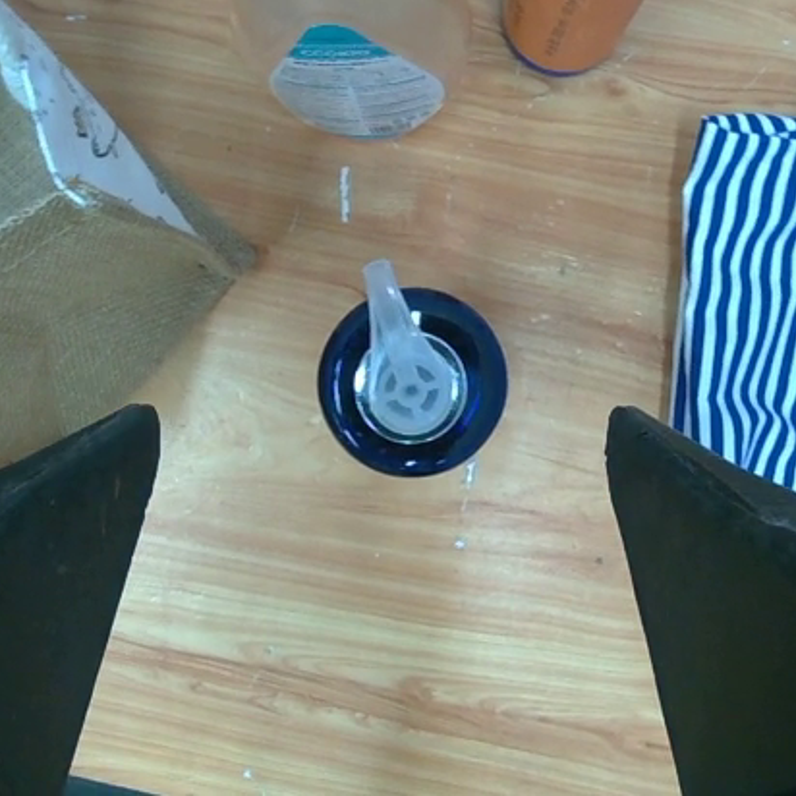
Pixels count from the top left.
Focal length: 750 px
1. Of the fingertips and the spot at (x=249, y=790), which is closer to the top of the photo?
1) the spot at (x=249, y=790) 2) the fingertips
2
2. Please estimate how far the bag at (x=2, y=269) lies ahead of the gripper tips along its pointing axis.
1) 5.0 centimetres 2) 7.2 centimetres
2
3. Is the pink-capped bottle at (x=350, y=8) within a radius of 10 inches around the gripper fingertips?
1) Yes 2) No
1
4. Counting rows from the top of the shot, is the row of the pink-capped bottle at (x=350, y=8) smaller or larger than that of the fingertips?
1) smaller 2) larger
1
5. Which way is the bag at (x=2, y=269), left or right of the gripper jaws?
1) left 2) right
1
